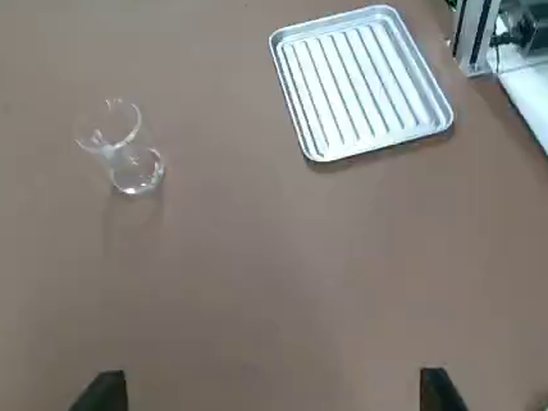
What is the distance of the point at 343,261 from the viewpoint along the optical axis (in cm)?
54.8

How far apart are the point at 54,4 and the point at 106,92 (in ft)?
0.876

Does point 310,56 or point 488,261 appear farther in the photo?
point 310,56

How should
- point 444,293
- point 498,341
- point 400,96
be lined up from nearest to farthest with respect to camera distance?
point 498,341, point 444,293, point 400,96

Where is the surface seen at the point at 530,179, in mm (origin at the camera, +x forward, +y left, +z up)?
(565, -303, 30)

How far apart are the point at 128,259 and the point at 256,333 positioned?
182 millimetres

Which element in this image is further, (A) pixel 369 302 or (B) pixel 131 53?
(B) pixel 131 53

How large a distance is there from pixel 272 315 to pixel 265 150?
0.727ft

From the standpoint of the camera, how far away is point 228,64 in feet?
2.426

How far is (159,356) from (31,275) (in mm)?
197

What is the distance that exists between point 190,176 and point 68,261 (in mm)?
176

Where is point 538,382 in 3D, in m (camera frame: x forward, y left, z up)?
(0.454, -0.250, -0.168)

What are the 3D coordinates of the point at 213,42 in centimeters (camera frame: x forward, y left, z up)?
(77.0, 9.3, 25.2)

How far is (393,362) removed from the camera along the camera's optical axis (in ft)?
1.593

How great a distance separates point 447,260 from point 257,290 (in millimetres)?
209

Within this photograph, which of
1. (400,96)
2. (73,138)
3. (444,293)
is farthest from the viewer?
(73,138)

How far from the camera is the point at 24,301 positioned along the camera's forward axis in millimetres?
585

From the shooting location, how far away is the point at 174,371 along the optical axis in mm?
516

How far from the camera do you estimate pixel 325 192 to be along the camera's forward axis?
1.964 feet

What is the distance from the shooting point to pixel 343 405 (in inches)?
18.63

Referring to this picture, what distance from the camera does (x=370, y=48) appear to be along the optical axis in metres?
0.710

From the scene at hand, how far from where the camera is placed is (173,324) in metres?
0.543

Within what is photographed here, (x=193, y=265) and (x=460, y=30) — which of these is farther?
(x=460, y=30)
